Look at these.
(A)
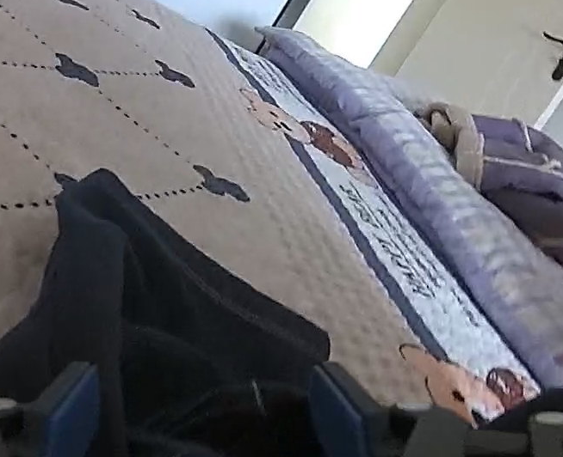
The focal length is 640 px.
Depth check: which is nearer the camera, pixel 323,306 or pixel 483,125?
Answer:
Pixel 323,306
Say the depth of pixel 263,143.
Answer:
About 83.9 cm
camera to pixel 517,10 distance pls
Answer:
About 222.7 cm
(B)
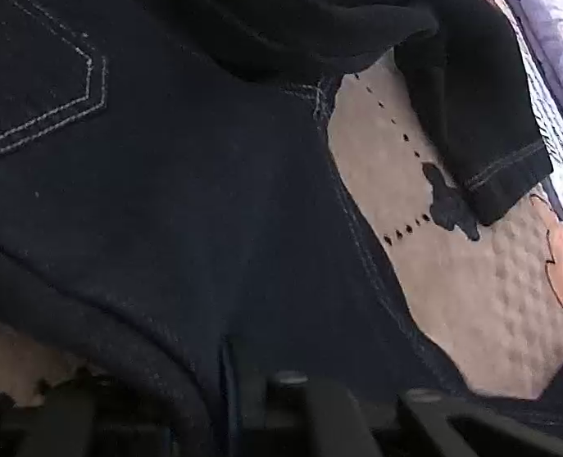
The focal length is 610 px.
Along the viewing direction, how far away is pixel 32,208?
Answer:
About 16.4 cm
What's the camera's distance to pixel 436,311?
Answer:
About 33.4 cm
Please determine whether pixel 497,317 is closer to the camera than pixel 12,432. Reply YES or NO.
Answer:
NO
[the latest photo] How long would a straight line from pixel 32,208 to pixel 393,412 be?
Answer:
About 11.7 cm
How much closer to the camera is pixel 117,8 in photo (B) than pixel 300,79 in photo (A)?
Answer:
105.7 cm
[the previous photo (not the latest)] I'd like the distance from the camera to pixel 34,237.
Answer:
About 37.7 cm
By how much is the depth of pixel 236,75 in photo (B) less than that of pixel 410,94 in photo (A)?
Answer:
106.1 cm
